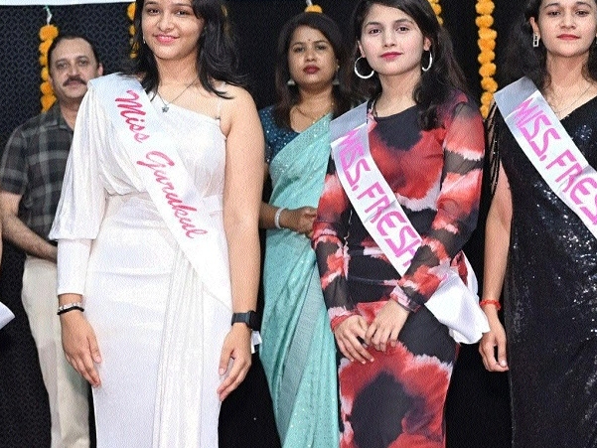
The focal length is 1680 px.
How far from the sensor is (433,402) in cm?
358

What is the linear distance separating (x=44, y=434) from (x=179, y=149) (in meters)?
2.29

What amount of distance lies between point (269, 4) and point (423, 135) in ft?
6.52

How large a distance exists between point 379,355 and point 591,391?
1.47 feet

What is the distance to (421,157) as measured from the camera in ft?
11.8

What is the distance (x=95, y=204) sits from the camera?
3566 mm

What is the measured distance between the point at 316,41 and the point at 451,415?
1.36 meters

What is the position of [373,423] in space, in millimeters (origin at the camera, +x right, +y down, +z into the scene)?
(159, 426, 3579)

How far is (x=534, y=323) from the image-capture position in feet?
11.6

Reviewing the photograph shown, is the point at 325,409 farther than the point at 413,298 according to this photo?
Yes

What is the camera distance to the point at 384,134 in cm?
365

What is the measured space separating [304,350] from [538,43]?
1.56m

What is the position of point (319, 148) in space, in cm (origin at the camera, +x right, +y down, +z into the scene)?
(6, -22, 493)

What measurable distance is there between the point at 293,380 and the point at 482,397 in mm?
828

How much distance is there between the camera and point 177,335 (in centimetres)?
348

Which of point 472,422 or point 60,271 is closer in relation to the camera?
point 60,271

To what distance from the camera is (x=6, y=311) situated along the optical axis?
3666 mm

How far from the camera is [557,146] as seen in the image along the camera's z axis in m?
3.49

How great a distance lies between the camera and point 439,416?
3.58m

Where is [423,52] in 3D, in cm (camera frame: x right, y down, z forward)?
(27, -37, 367)

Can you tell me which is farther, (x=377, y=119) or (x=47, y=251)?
(x=47, y=251)
